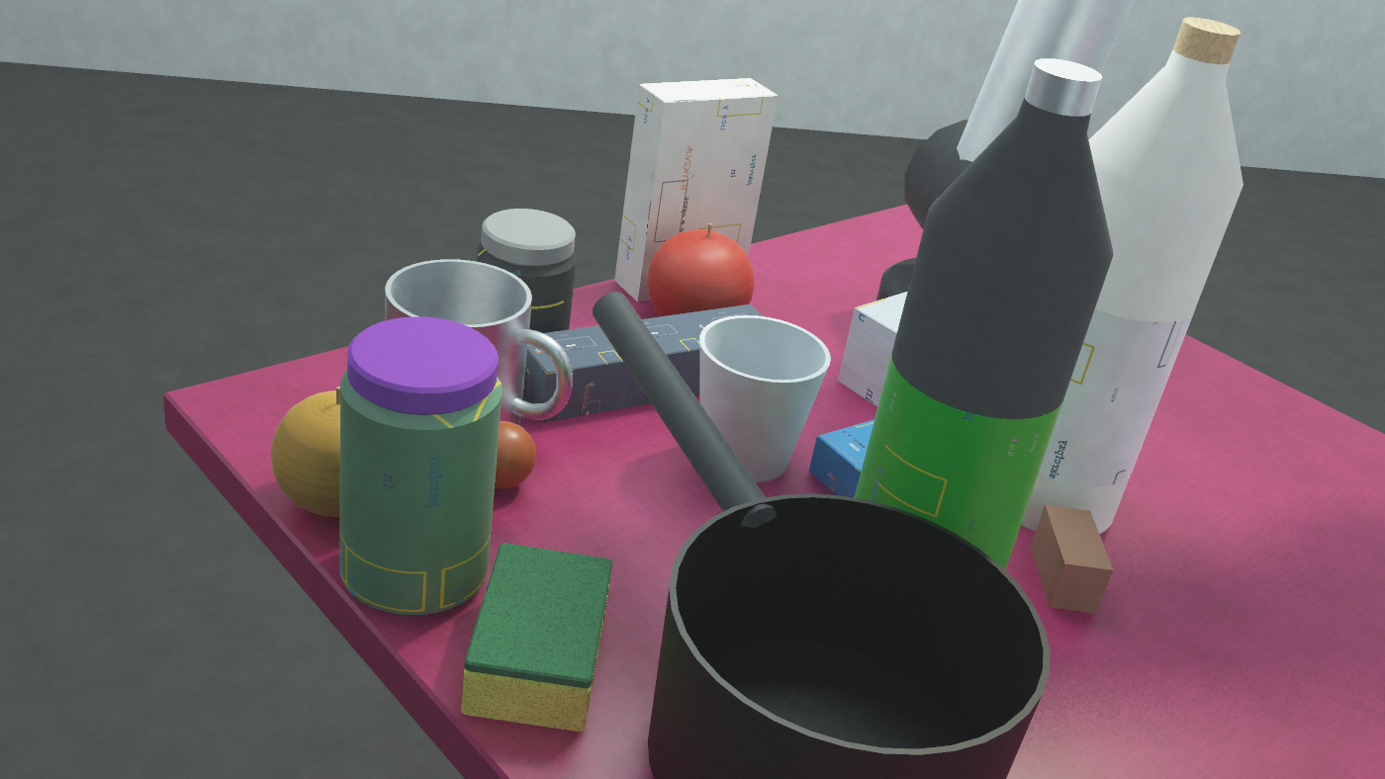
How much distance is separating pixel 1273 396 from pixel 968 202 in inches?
21.59

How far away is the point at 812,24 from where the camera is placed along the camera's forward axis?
3171 mm

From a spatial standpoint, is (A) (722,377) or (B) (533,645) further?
(A) (722,377)

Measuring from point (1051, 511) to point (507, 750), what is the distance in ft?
1.18

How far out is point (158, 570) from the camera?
1585mm

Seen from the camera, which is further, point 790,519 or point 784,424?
point 784,424

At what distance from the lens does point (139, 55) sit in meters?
2.96

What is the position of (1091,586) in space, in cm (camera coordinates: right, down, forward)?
(22.8, 11.3, 74.0)

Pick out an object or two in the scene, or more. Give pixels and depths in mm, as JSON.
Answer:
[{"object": "sponge", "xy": [537, 638], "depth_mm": 615}, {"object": "jar", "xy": [417, 464], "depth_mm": 611}]

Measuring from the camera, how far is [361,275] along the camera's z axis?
7.565 ft

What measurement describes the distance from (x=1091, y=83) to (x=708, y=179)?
44.1 centimetres

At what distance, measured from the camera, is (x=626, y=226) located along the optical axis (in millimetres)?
992

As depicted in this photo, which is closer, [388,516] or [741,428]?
[388,516]

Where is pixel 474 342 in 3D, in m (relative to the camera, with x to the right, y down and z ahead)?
(-0.107, -0.023, 0.636)

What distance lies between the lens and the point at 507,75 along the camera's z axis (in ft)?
10.24

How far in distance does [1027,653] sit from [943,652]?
0.07 meters

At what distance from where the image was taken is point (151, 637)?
4.887 feet

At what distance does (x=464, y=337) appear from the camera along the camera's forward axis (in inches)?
25.15
